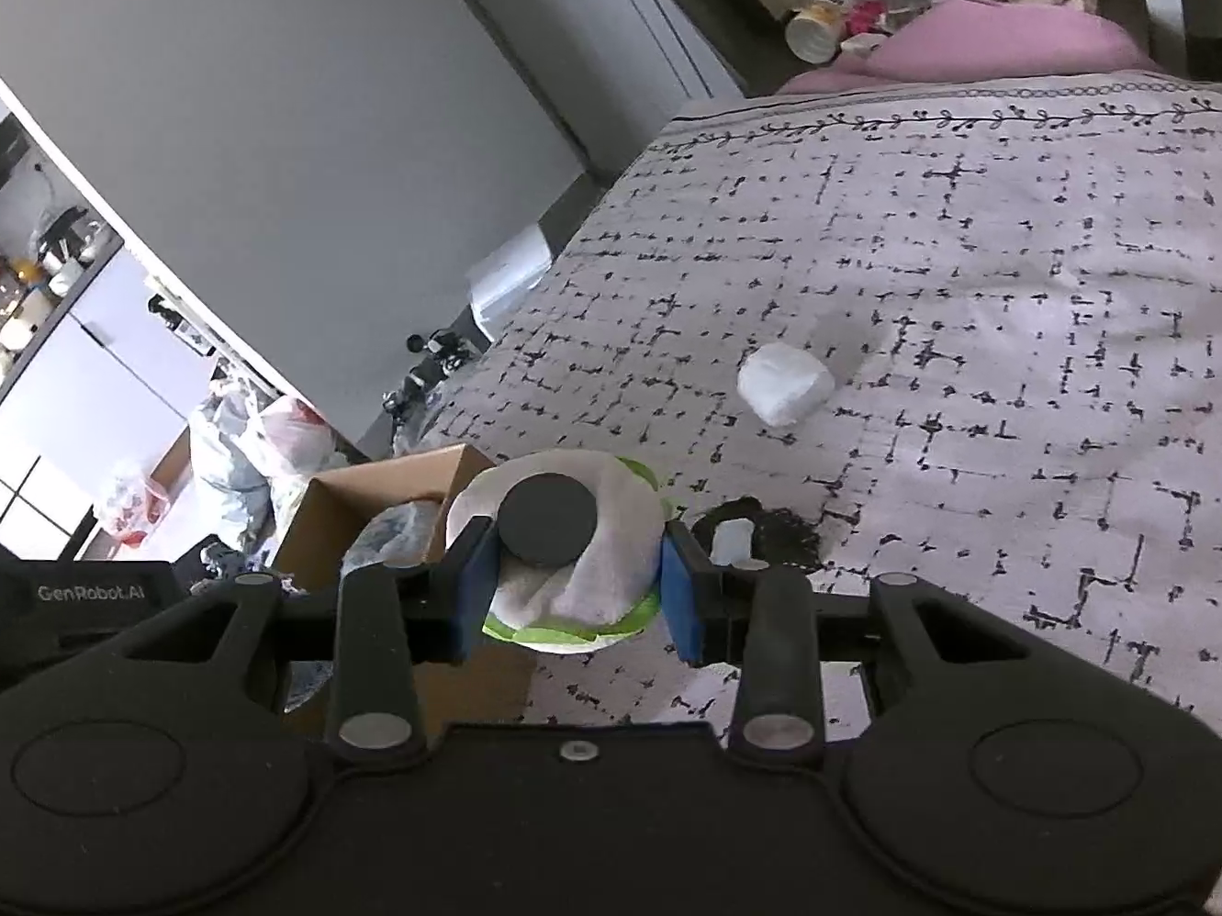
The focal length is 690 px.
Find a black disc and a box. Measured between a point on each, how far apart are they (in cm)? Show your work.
Black disc: at (546, 516), depth ≈ 13.6 cm
Box: at (490, 686), depth ≈ 31.9 cm
Gap across the image ≈ 13.6 cm
Depth gap = 31.9 - 13.6 = 18.3 cm
Total distance = √(gap across the image² + depth gap²) = √(13.6² + 18.3²) = 22.8 cm
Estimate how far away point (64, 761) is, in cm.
4.1
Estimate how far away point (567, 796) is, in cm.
4.9
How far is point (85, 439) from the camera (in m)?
2.020
